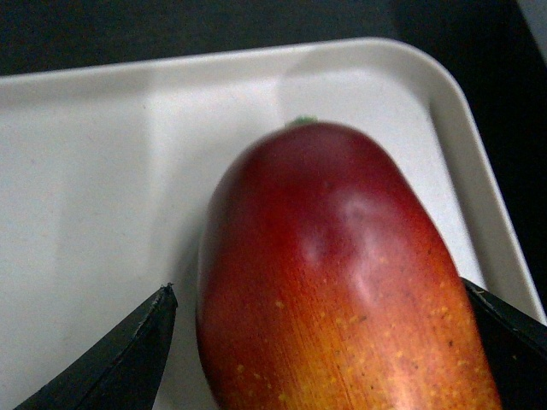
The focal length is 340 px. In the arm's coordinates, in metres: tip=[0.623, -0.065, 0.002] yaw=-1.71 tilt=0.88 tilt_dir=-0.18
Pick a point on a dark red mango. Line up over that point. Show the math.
Dark red mango: at (342, 283)
Spot straight below the gripper: (312, 289)
Offset right in the image ~ 0.002 m
Offset up in the image ~ -0.004 m
Image right, in the arm's axes = (cos(yaw), sin(yaw)) = (cos(-1.71), sin(-1.71)) = (-0.139, -0.990)
Image up, in the arm's axes = (-sin(yaw), cos(yaw)) = (0.990, -0.139)
Move = offset right * image right + offset up * image up = 0.002 * (-0.139, -0.990) + (-0.004) * (0.990, -0.139) = (-0.004, -0.001) m
Goal = tip + move = (0.623, -0.065) + (-0.004, -0.001) = (0.619, -0.066) m
Distance to move = sqrt((-0.004)**2 + (-0.001)**2) = 0.004 m
Lined up before moving (within 0.02 m)? 0.004 < 0.02, so yes
